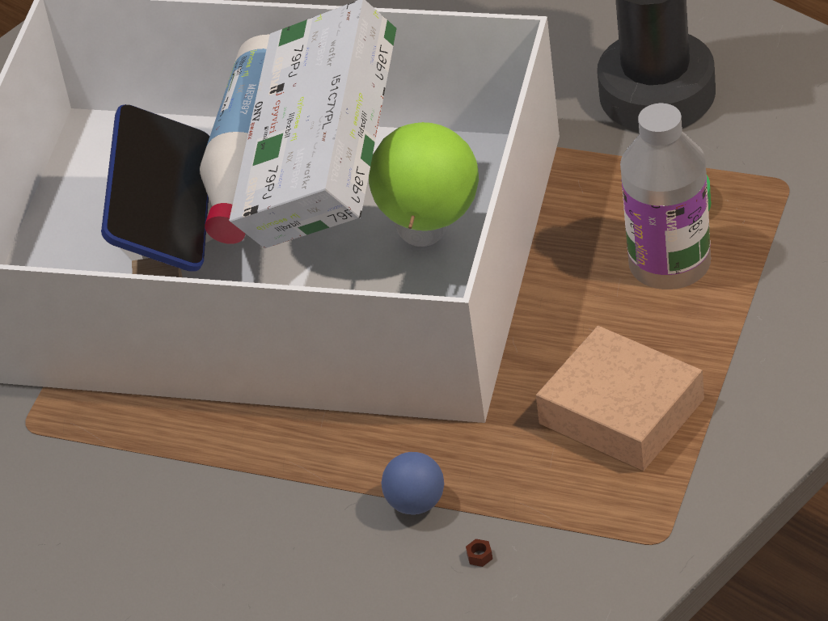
How distant is pixel x=614, y=438 from the box at x=314, y=124?
0.31m
depth from camera for the box at x=314, y=124
2.09m
Tell me the distance from the camera to the nut at x=478, y=547.
1.99m
